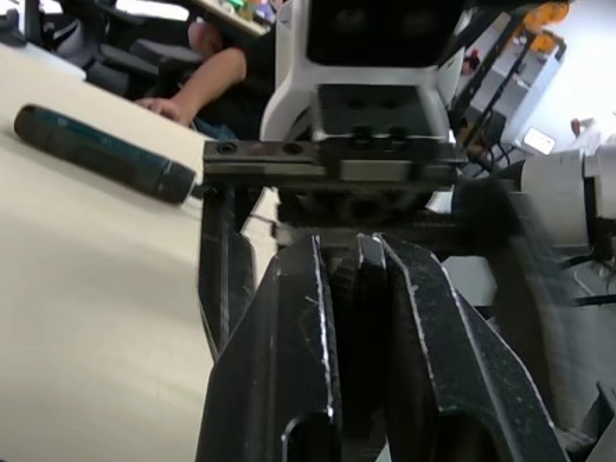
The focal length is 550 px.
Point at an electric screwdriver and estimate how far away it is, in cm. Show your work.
Pixel: (100, 152)
Edges: (15, 117), (191, 190)
Size in the image = √((191 − 15)² + (190 − 117)²) = 191 px
Physical size ≈ 16.9 cm
Depth = focal length × physical size ÷ size in the image = 550 × 16.9 ÷ 191 = 48.7 cm
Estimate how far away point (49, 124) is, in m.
0.493
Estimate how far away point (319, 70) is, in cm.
15.6
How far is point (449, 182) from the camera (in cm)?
15.0
